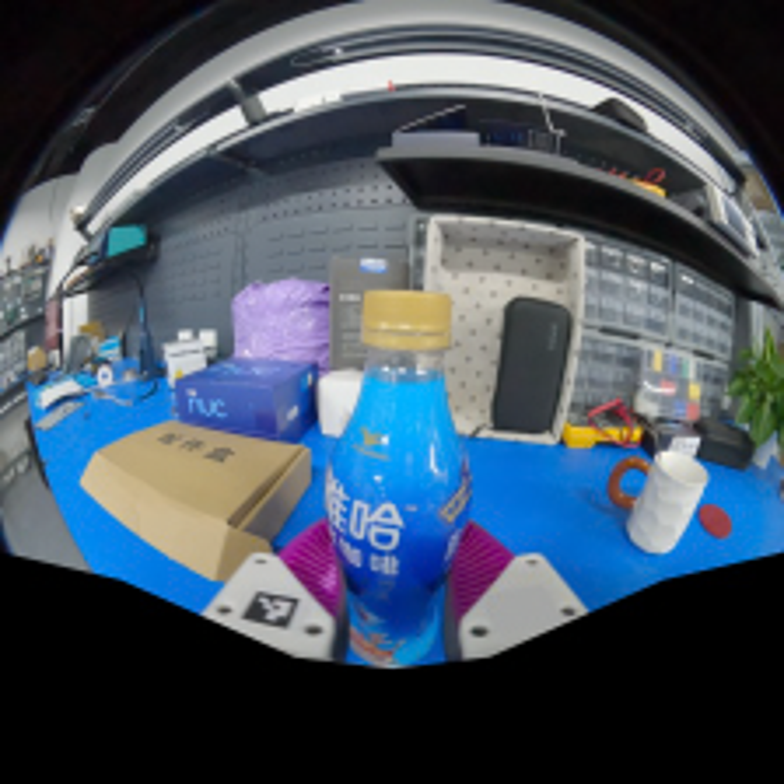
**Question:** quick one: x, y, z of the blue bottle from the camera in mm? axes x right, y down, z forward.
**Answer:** (2, 29, 84)

